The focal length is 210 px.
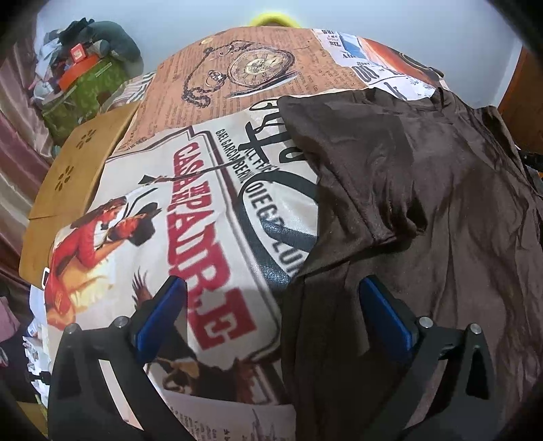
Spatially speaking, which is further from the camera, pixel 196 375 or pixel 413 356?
pixel 196 375

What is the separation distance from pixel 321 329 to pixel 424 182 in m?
0.107

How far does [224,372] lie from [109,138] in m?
0.512

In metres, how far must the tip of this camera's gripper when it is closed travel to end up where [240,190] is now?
0.061

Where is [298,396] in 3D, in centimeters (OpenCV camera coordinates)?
(1.3, 8.5, 7.3)

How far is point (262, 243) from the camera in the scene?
11.5 centimetres

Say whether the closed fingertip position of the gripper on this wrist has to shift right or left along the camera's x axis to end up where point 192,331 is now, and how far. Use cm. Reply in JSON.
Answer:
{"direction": "left", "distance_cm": 4.5}

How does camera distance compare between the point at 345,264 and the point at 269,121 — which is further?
the point at 269,121

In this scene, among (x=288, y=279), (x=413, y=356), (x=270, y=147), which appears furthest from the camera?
(x=270, y=147)

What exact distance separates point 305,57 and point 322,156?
0.335 meters

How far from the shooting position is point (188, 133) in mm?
270

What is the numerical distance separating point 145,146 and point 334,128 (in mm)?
276

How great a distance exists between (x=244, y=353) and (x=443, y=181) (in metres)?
0.161

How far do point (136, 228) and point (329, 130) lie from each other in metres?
0.170

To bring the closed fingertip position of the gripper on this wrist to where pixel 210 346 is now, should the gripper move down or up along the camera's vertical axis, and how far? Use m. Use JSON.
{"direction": "down", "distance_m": 0.034}

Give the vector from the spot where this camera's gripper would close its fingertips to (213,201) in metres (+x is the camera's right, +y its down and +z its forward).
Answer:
(-0.044, -0.048, 0.023)

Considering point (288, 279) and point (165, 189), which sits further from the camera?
point (165, 189)

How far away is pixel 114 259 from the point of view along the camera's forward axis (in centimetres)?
12.9

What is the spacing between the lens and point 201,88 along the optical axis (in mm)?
314

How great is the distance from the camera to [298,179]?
0.137 m

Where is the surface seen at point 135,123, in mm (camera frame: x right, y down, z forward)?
(-252, -177, 296)

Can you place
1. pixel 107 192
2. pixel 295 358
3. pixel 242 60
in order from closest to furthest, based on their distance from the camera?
1. pixel 295 358
2. pixel 107 192
3. pixel 242 60

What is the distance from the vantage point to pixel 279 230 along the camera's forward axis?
4.65 inches

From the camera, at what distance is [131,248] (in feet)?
0.438

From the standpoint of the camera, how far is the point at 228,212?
13.3 centimetres

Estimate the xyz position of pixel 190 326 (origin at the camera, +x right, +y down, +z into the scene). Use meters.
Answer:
(-0.046, 0.061, 0.101)

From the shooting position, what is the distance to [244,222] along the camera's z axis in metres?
0.123
